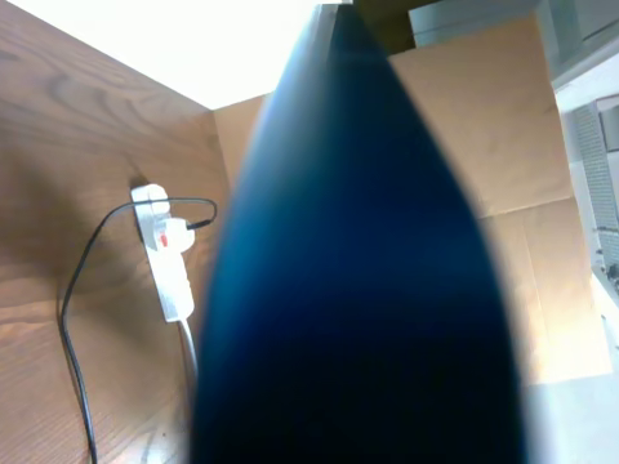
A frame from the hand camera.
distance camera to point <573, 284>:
94.2 cm.
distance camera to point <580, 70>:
217.7 cm.
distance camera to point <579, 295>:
94.2 cm.
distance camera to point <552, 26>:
300.6 cm.
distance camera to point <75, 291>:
47.3 cm.
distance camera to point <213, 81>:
86.0 cm.
